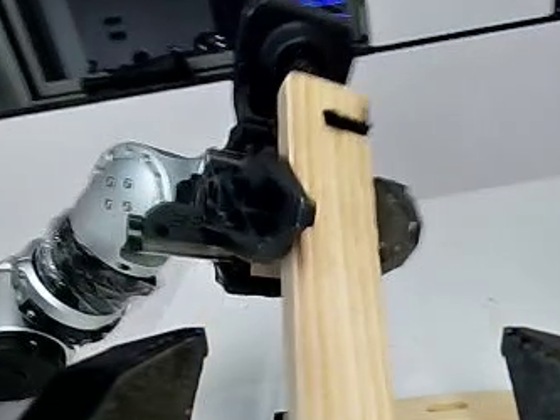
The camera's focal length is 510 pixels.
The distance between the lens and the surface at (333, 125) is 7.4 inches.
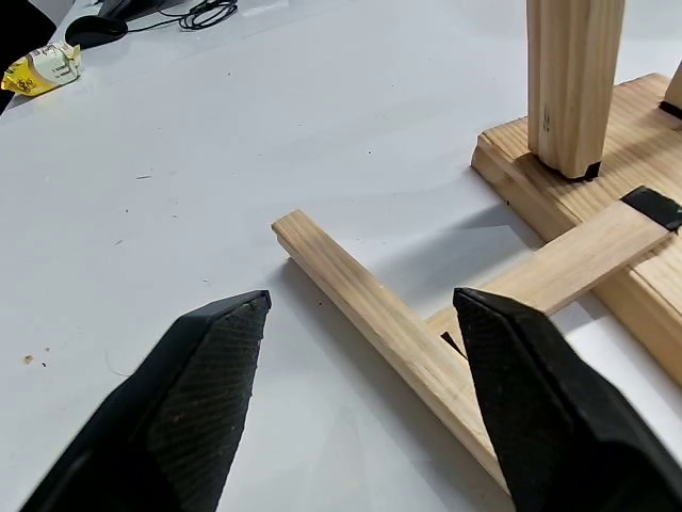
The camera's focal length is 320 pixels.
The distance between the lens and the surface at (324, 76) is 13.2 inches.
